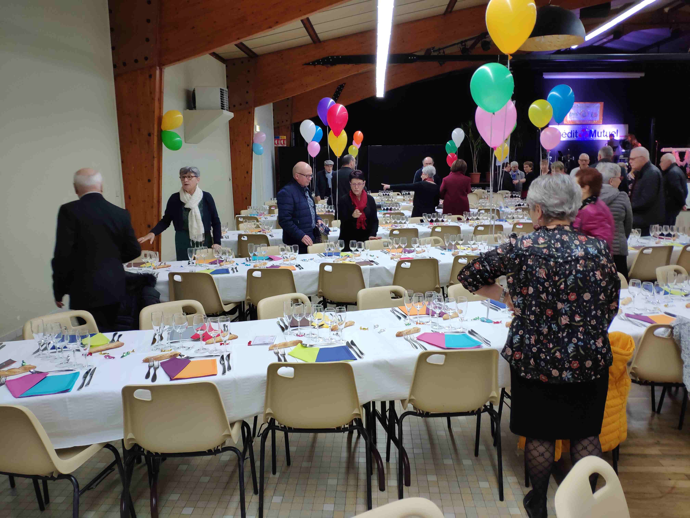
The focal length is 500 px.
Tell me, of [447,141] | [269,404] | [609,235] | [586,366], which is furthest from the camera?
[447,141]

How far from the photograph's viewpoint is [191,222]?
5.31m

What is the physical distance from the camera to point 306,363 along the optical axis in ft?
7.75

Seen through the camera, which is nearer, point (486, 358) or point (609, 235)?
point (486, 358)

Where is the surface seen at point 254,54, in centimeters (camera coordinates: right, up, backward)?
(-201, 452, -1119)

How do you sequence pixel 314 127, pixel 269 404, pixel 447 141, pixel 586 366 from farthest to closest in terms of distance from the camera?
pixel 447 141, pixel 314 127, pixel 269 404, pixel 586 366

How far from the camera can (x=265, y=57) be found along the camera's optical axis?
11258 millimetres

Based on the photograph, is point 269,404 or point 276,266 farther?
point 276,266

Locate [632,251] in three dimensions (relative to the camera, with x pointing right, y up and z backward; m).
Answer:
(3.11, 0.08, -5.46)

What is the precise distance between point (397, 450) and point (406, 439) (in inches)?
5.7

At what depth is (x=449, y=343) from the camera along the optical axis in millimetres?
2758

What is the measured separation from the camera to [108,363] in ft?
8.61

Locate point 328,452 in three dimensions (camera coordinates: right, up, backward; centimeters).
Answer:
(-10, -120, -313)

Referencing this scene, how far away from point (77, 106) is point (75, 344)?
14.2ft

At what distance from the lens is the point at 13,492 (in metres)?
2.78

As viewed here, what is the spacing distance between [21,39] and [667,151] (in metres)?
16.3

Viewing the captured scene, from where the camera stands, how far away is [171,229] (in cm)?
866

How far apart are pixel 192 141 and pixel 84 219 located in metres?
6.37

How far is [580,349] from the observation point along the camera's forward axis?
2.07 meters

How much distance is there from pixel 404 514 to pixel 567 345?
113cm

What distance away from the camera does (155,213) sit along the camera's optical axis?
6.72m

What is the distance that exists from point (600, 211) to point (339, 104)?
5.48 metres

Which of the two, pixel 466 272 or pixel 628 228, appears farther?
pixel 628 228
